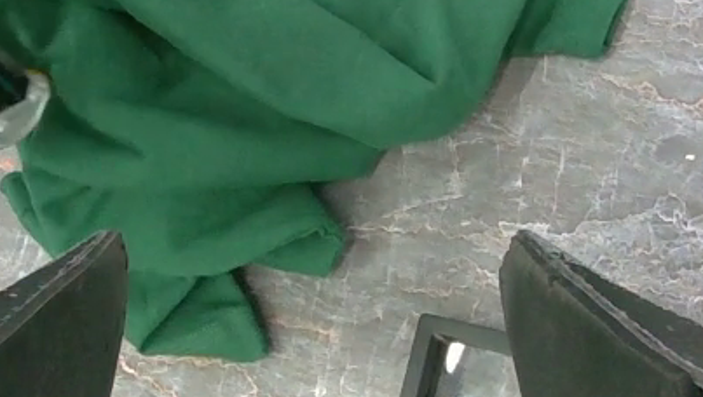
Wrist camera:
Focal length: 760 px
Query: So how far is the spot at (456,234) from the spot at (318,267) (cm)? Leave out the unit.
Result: 6.1
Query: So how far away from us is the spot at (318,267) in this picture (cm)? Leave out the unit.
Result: 32.9
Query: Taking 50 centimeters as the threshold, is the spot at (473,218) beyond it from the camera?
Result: No.
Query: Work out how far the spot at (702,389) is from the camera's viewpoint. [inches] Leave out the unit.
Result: 3.0
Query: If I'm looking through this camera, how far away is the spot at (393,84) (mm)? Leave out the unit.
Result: 298
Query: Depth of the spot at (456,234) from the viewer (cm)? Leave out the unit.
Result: 32.1
